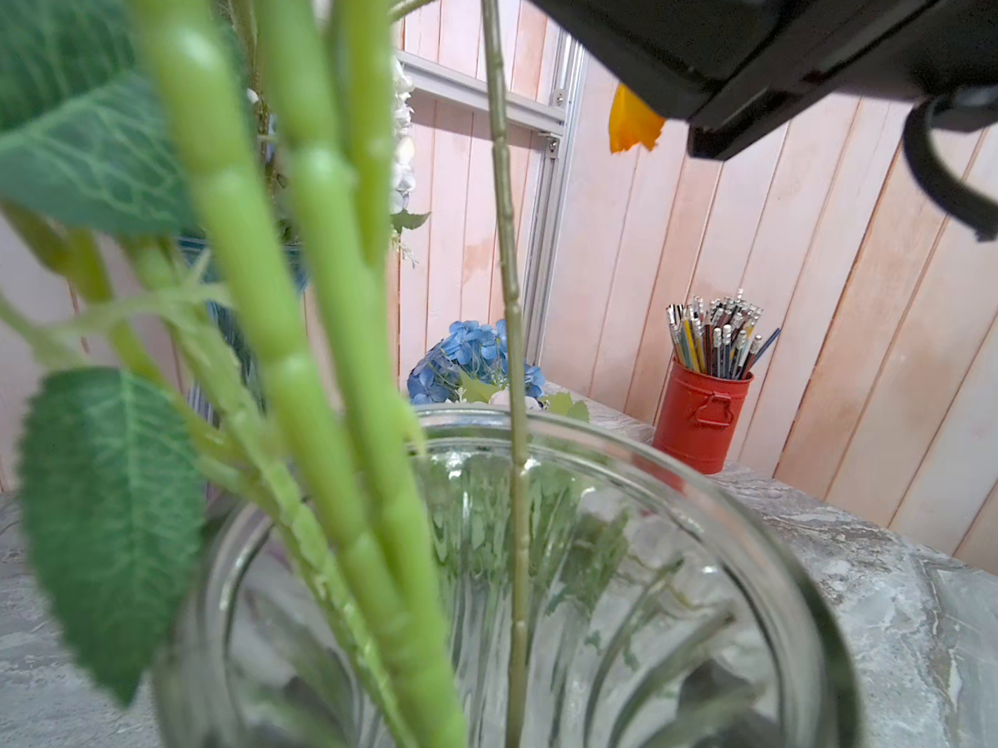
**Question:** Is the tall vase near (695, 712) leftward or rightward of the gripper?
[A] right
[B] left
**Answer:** [A] right

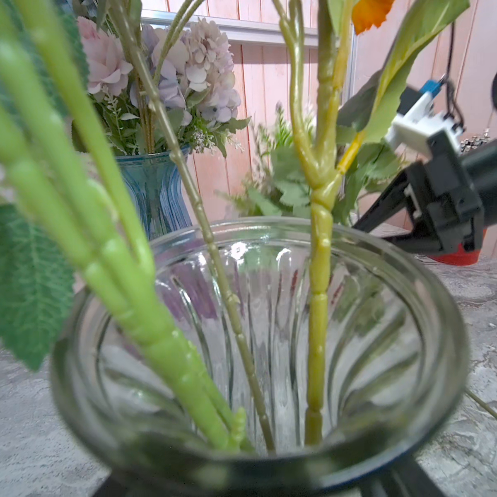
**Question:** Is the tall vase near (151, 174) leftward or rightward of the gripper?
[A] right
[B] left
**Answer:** [B] left

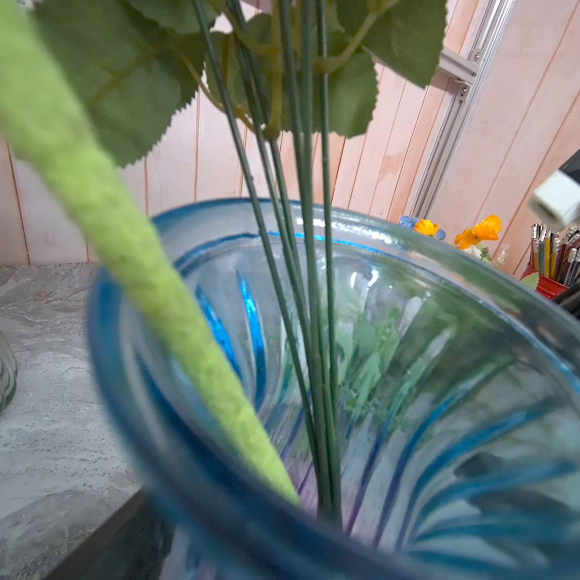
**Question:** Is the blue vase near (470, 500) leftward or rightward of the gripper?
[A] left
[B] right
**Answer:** [B] right

